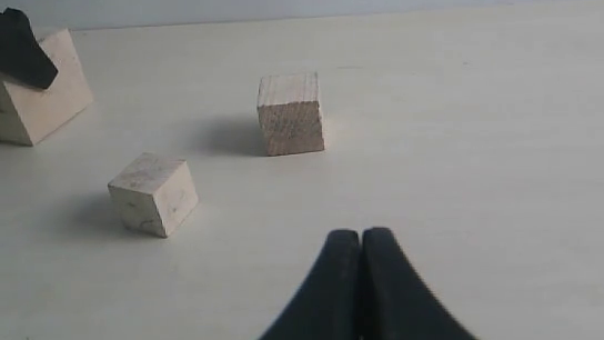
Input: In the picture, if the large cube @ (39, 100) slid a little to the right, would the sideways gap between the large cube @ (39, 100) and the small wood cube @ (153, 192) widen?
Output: no
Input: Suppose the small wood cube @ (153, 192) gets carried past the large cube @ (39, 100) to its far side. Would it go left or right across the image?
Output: left
